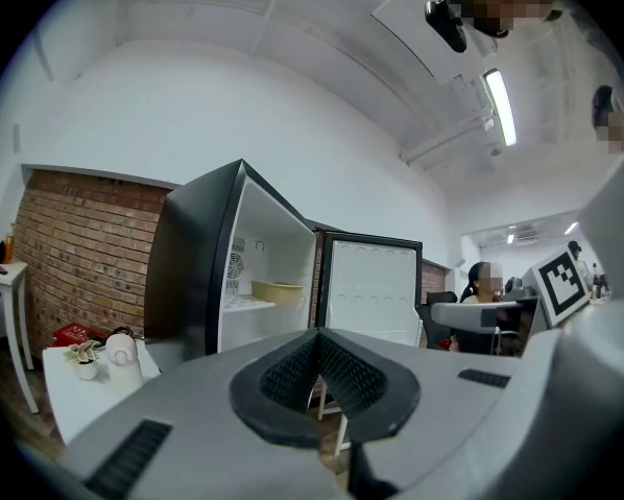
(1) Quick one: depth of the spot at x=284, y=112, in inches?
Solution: The depth is 39.6 inches.
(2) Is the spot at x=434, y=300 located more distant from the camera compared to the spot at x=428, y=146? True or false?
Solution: false
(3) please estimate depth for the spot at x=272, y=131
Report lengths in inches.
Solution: Approximately 37.4 inches.
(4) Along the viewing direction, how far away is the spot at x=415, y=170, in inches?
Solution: About 79.8 inches.
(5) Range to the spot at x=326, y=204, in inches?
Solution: Approximately 44.1 inches.
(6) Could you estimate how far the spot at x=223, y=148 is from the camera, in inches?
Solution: The camera is 31.0 inches from the spot at x=223, y=148.
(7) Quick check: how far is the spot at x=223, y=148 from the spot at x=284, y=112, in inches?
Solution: 24.5 inches
